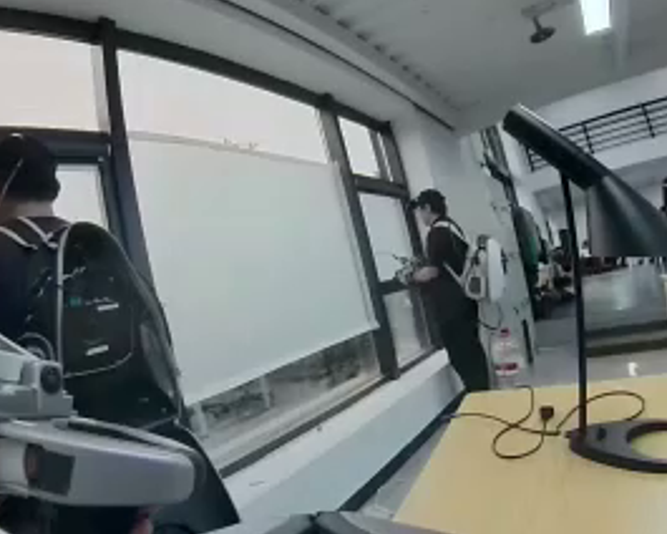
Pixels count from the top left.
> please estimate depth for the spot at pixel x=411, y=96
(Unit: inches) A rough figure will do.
134 in
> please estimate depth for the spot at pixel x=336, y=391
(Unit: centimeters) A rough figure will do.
232 cm
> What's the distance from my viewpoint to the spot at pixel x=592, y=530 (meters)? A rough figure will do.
0.32 m
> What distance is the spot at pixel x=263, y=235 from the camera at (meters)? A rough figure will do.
2.13 m
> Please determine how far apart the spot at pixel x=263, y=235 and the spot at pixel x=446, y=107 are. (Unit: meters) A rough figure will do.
2.92 m
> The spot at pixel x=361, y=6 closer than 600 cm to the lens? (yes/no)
yes
